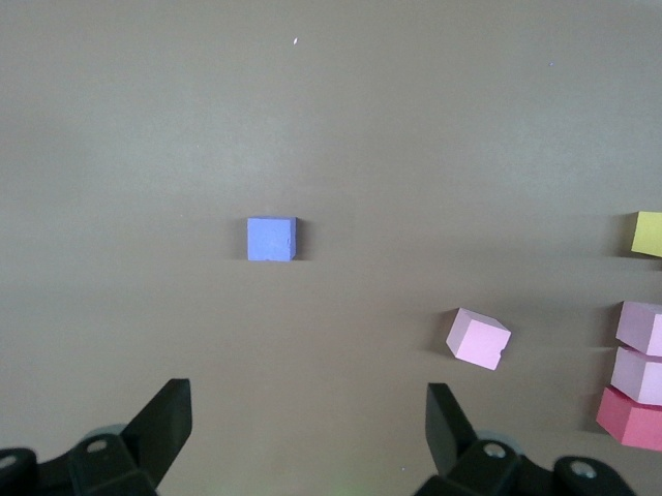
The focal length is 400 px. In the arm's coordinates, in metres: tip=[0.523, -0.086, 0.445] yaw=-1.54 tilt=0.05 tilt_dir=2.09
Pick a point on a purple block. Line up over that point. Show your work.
Purple block: at (272, 235)
Where the gripper would land: (341, 260)
Error right in the image ≈ -0.092 m
Error up in the image ≈ 0.045 m
Image right, in the arm's axes = (cos(yaw), sin(yaw)) = (cos(-1.54), sin(-1.54)) = (0.031, -1.000)
Image up, in the arm's axes = (-sin(yaw), cos(yaw)) = (1.000, 0.031)
Move = error right · image right + error up · image up = -0.092 · (0.031, -1.000) + 0.045 · (1.000, 0.031) = (0.042, 0.093) m
New position = tip + move = (0.523, -0.086) + (0.042, 0.093) = (0.565, 0.007) m
Distance to move = √(0.042² + 0.093²) = 0.102 m
Lined up to begin with (within 0.02 m)? 0.102 ≥ 0.02, so no
